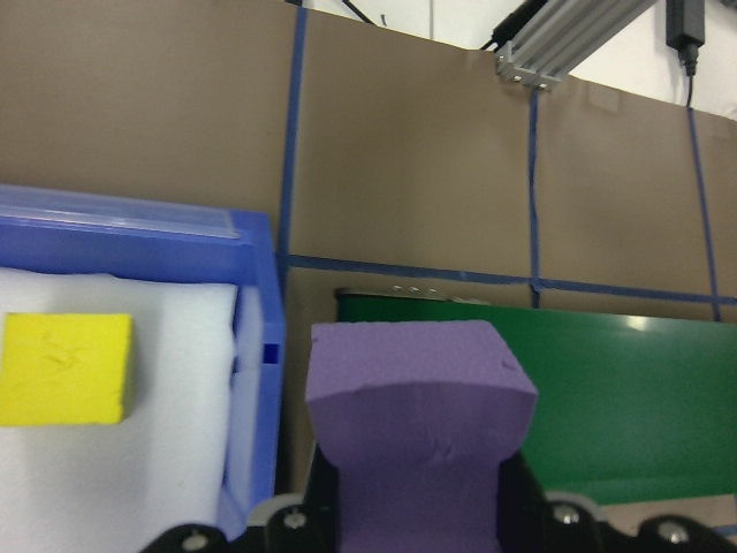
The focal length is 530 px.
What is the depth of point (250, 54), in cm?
45.6
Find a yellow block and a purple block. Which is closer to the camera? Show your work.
Yellow block: at (65, 362), depth: about 28.6 cm
Purple block: at (420, 406), depth: about 13.5 cm
Compare the depths: 13.5 < 28.6
Closer: purple block
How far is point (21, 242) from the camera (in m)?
0.328
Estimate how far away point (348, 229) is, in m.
0.453
